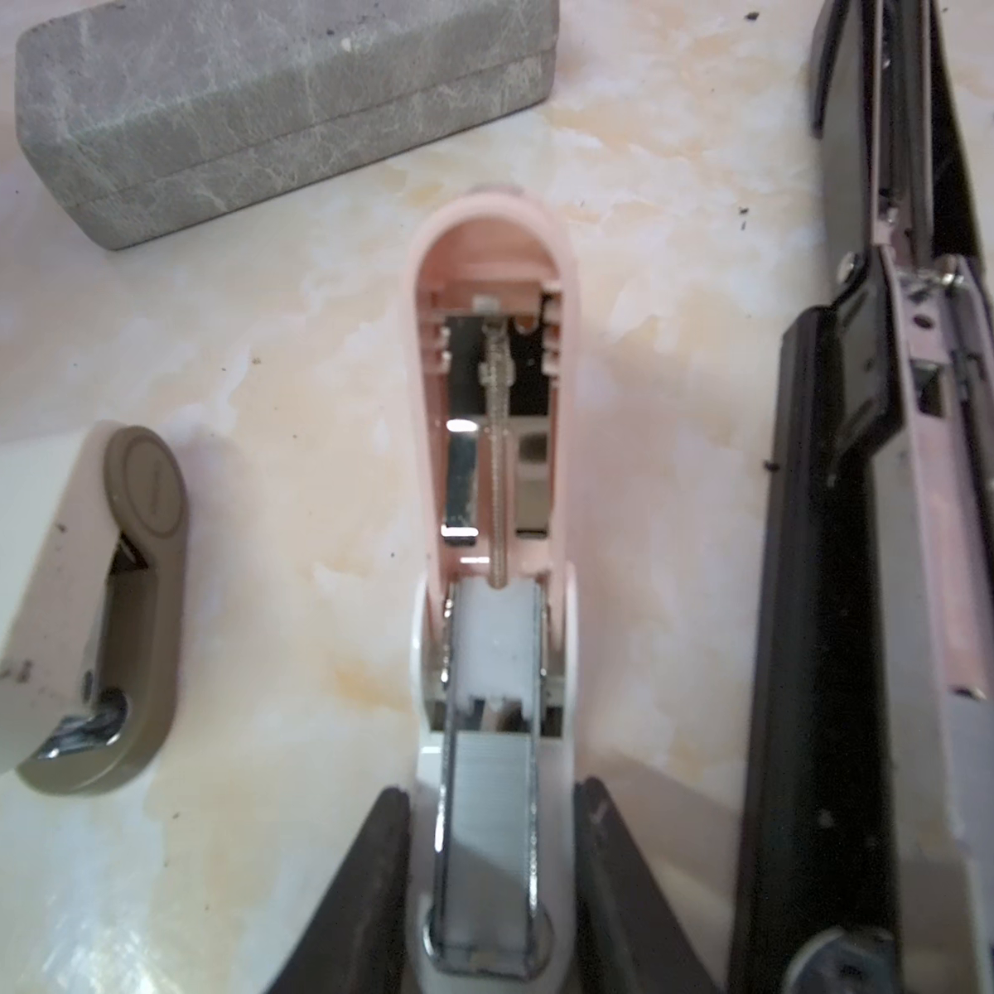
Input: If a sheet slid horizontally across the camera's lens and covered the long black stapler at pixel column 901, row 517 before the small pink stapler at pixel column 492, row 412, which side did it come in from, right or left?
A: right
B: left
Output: A
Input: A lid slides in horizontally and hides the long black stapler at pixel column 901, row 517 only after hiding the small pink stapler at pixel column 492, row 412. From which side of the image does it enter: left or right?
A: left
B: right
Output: A
